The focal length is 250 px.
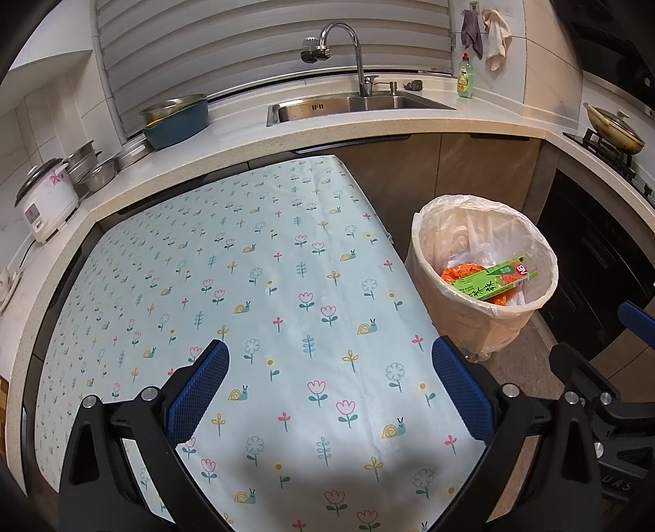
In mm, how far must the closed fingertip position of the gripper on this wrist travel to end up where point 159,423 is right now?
95

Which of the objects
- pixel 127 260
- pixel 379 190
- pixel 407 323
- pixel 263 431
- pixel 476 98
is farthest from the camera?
pixel 476 98

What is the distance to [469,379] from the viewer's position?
0.073 m

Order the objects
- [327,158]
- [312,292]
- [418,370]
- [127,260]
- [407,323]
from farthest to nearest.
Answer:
1. [327,158]
2. [127,260]
3. [312,292]
4. [407,323]
5. [418,370]

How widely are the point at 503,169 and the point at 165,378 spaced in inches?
39.98

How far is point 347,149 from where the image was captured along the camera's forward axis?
0.558 m

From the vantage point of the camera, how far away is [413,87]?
868mm

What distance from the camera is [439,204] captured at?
390 mm

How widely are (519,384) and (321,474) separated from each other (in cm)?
102.9

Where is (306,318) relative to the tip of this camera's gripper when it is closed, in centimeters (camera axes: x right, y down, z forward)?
(-2.2, 1.8, 11.5)

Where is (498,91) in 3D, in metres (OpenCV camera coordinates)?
(0.730, -0.747, 0.694)

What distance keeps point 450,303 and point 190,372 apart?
282mm

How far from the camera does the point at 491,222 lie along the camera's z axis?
39.5 centimetres

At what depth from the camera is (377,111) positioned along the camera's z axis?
22.37 inches

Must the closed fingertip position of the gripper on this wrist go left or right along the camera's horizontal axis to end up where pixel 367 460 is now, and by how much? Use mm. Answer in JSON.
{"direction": "right", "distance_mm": 30}

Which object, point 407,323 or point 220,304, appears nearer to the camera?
point 407,323

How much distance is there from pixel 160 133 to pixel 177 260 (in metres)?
0.636

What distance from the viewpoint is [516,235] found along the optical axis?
1.184ft

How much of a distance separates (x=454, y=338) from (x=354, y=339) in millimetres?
196

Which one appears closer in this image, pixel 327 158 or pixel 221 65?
pixel 327 158

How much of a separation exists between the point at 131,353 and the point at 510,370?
1.183m

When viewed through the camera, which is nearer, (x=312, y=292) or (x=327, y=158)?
(x=312, y=292)

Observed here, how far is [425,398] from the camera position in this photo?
0.573ft

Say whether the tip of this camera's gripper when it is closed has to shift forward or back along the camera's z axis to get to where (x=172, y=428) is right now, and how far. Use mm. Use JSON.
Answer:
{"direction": "back", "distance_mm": 76}

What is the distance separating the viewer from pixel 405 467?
13.8cm

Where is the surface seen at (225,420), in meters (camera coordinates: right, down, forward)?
(-0.091, 0.138, 0.179)

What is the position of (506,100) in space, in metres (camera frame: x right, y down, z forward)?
(0.734, -0.683, 0.673)
